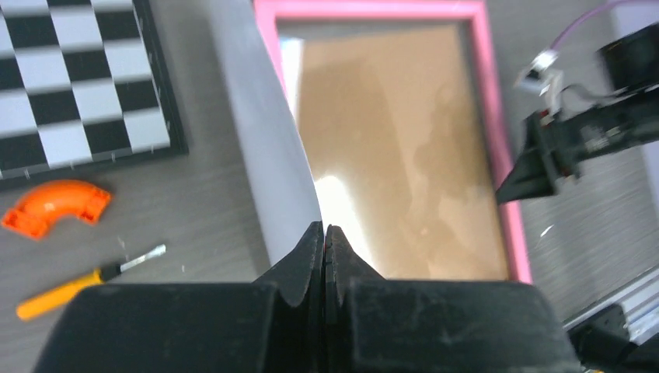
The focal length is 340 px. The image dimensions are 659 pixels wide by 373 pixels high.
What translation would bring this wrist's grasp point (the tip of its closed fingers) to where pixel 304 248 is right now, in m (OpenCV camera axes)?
(-0.006, 0.001, -0.041)

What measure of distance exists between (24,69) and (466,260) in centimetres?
55.3

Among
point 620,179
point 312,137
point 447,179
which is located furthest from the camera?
point 620,179

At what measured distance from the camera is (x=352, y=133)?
43.2 cm

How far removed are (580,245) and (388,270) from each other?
1.195ft

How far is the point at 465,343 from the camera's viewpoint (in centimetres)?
3.1

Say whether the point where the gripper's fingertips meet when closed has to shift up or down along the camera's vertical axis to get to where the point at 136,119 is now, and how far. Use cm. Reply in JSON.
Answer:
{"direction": "up", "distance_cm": 8.8}

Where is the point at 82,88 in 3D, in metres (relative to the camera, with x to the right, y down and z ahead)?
(-0.238, -0.097, 0.321)

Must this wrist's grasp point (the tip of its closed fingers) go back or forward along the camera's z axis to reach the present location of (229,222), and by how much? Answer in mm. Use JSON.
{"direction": "forward", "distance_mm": 232}

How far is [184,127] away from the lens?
1.210ft

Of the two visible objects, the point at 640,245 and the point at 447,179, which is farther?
the point at 640,245

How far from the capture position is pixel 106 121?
0.33 metres

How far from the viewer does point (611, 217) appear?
58.7 centimetres

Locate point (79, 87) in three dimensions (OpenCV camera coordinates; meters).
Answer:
(-0.240, -0.098, 0.320)

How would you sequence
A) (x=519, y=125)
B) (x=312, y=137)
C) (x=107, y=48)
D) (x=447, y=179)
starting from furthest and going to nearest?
(x=519, y=125) > (x=447, y=179) > (x=312, y=137) > (x=107, y=48)

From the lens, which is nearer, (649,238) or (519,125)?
(519,125)

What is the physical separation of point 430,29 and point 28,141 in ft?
1.61

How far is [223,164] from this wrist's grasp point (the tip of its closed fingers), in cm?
26.4

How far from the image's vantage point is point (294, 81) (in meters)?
0.41

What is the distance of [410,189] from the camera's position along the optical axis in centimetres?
45.6

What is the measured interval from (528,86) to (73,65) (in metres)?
0.51

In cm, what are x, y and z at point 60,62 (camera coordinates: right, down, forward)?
(-25.5, -12.0, 31.5)

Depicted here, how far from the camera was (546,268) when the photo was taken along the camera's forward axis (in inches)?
21.02

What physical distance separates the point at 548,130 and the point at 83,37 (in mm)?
510

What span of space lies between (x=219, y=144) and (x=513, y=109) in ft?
1.45

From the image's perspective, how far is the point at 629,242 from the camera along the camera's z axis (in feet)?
1.97

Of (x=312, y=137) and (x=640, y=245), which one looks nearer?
(x=312, y=137)
